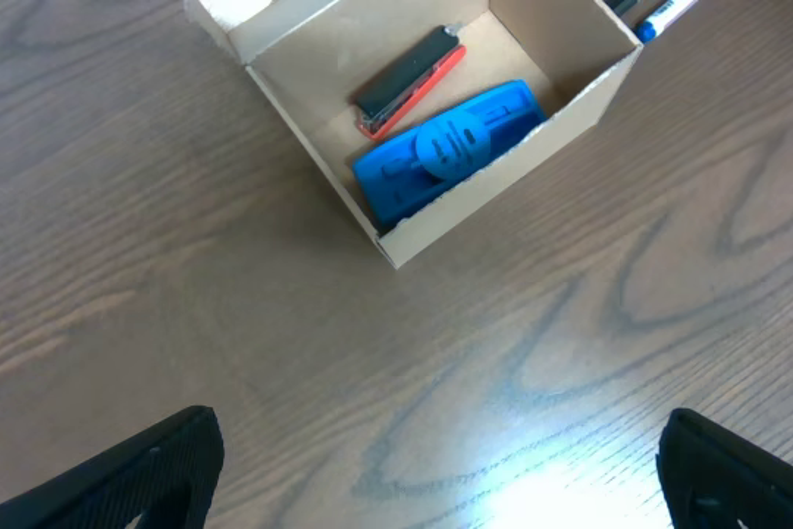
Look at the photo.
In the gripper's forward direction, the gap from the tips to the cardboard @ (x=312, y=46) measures 26.1 cm.
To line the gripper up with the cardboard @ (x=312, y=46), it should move 7.8 cm left and 6.5 cm up.
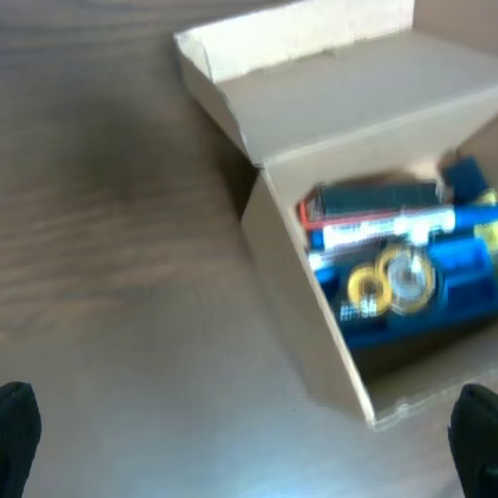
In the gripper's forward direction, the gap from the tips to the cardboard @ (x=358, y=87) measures 23.4 cm.
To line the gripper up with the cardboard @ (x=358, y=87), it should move 7.6 cm right and 3.9 cm up.
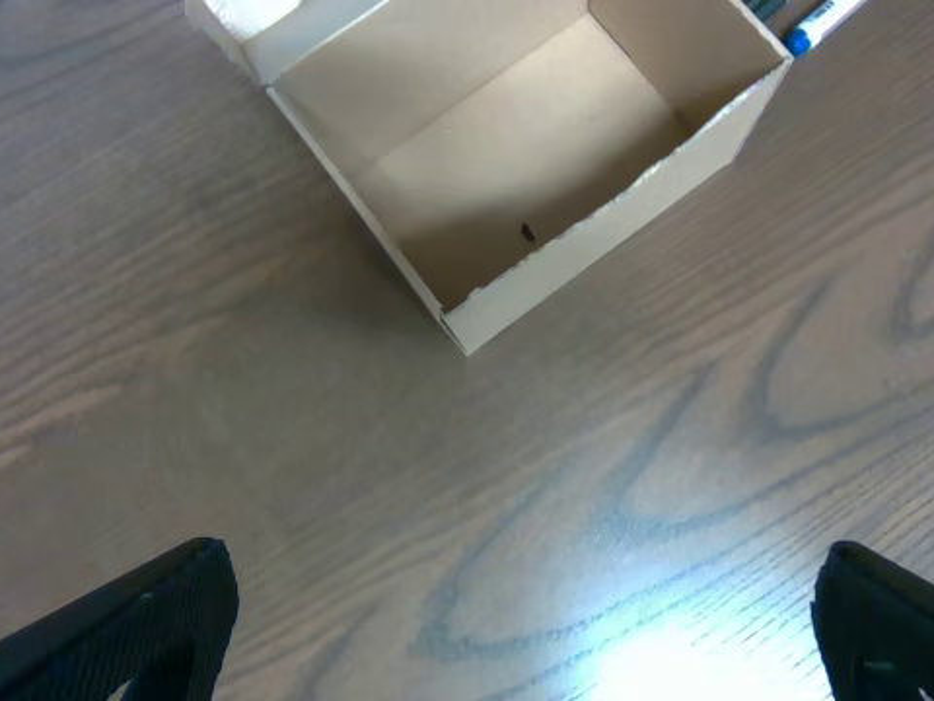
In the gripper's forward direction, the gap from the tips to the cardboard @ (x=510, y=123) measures 33.0 cm.
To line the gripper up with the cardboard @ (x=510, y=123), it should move 0.5 cm left and 2.8 cm up.
